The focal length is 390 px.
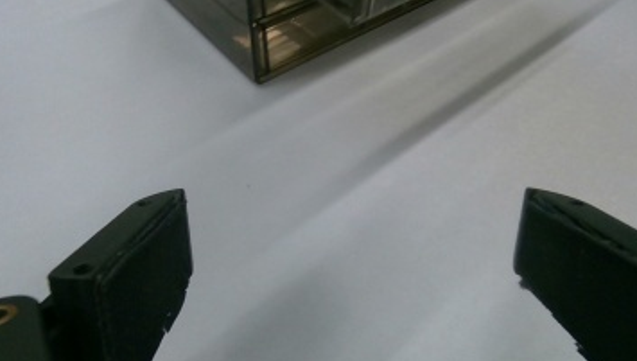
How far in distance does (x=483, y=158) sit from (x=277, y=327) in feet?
0.420

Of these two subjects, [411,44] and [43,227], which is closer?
[43,227]

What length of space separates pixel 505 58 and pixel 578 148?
0.075m

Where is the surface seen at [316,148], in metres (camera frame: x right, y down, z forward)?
(-0.001, -0.016, 0.195)

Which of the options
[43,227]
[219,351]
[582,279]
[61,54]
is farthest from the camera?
[61,54]

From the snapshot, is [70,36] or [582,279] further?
[70,36]

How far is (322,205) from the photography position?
17.5 cm

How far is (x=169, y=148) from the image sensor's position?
19.1cm

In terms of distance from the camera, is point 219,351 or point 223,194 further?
point 223,194

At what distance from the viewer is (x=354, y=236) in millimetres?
166

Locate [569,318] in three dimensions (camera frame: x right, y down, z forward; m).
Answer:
(0.052, 0.028, 0.080)

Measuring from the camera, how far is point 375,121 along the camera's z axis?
0.207 meters

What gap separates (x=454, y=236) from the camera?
168mm

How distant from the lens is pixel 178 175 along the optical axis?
18.1 cm

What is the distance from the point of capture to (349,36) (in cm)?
24.5

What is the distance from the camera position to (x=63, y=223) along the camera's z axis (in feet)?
0.537

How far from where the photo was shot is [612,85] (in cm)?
23.3

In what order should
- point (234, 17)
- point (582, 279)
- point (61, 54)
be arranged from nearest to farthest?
1. point (582, 279)
2. point (234, 17)
3. point (61, 54)

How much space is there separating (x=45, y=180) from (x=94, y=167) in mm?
21

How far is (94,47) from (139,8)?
0.153 ft

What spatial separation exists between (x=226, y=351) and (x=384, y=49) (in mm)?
193

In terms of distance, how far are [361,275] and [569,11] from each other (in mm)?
258

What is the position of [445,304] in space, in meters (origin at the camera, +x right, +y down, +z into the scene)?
(0.049, 0.048, 0.150)
